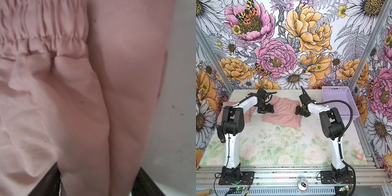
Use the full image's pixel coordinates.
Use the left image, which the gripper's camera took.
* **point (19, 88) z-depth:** 3.3 inches
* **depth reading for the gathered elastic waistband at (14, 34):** 3.1 inches
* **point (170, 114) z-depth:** 3.3 inches
